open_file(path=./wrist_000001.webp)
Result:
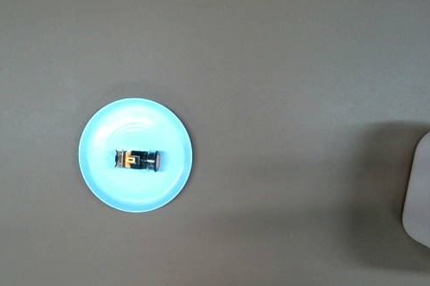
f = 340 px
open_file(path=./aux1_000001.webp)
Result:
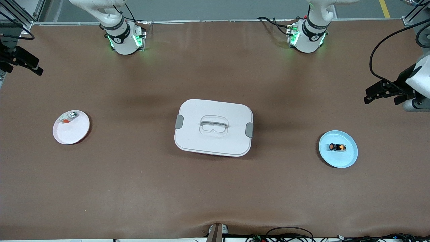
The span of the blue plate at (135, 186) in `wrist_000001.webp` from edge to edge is 18.3 centimetres.
